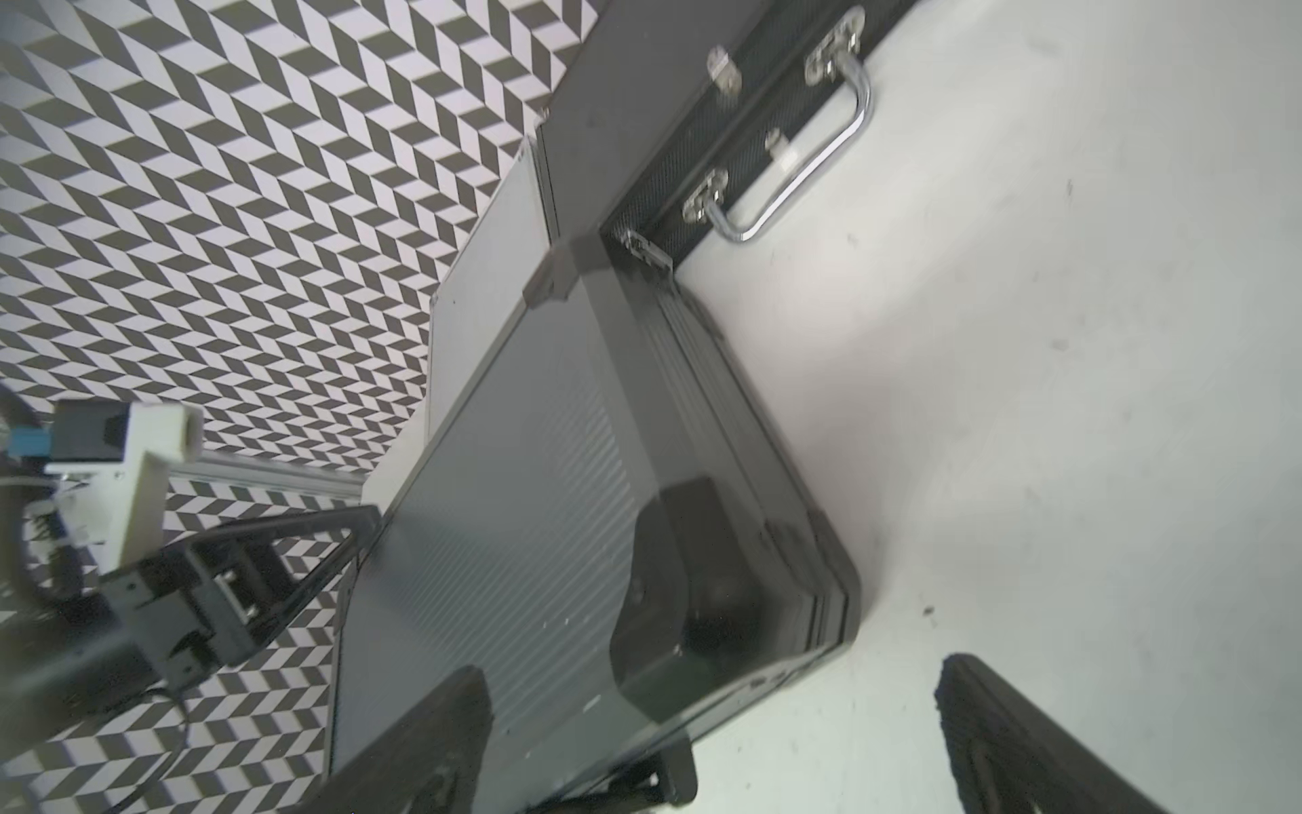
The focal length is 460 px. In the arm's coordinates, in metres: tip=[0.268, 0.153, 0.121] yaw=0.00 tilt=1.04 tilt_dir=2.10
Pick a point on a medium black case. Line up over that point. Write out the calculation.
Medium black case: pixel (677, 91)
Where the gripper would land: (826, 651)
Gap right in the picture ≈ -0.044 m
Gap up in the picture ≈ 0.274 m
Picture right, in the arm's axes = (cos(yaw), sin(yaw)) = (cos(0.00), sin(0.00)) = (1.000, 0.000)
Picture up, in the arm's axes = (-sin(yaw), cos(yaw)) = (0.000, 1.000)
Move = gap right * picture right + gap up * picture up = -0.044 * (1.000, 0.000) + 0.274 * (0.000, 1.000) = (-0.044, 0.274) m
Goal = tip + move = (0.268, 0.153) + (-0.044, 0.274) = (0.224, 0.427) m
Length of the move = sqrt((-0.044)^2 + 0.274^2) = 0.278 m
Lined up to begin with (within 0.02 m)? 0.278 >= 0.02, so no
